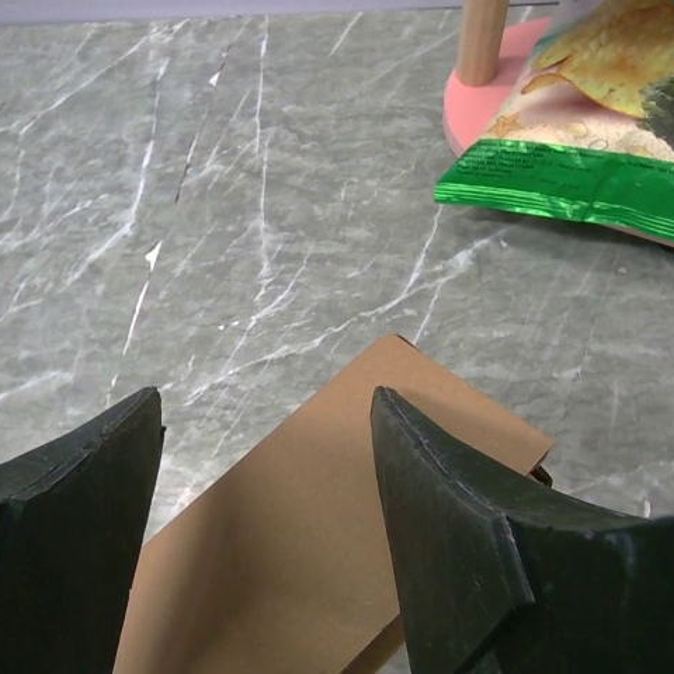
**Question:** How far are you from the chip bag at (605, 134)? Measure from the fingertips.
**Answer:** about 266 mm

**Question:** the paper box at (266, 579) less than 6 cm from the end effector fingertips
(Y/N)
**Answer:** Y

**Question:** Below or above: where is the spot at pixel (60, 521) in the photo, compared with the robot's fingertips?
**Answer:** below

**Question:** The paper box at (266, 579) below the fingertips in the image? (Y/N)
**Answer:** Y

